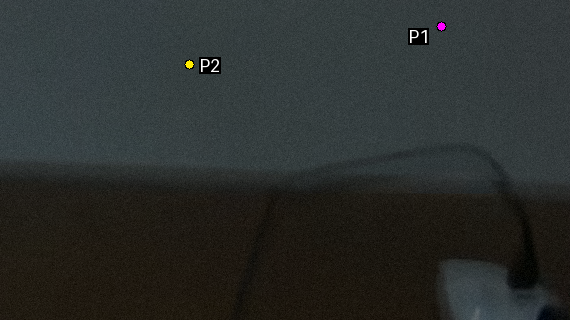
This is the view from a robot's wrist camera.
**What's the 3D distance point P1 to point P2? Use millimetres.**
275

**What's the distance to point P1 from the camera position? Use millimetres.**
562

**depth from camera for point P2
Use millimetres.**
582

